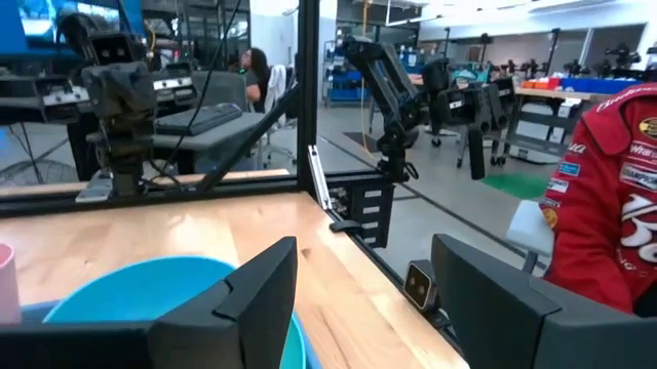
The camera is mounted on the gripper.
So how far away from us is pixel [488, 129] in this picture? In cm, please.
approx. 61.1 cm
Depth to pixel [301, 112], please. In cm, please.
approx. 71.5 cm
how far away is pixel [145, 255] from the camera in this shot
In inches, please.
approx. 19.0 in
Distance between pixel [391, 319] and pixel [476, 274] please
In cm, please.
approx. 33.2 cm
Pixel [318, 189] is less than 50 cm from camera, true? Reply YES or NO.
NO
